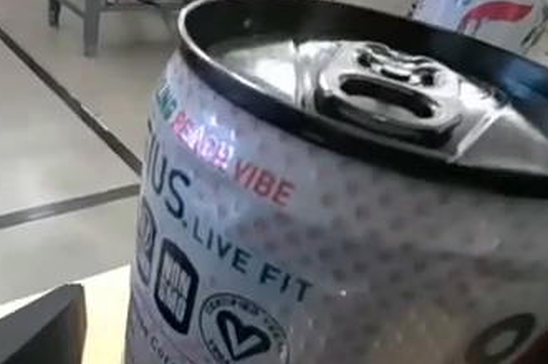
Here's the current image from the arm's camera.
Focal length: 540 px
Query: Measure the gap from the fingertips to the silver can at (348, 262). Tell me briefly.
Result: The distance from the fingertips to the silver can at (348, 262) is 47 millimetres.
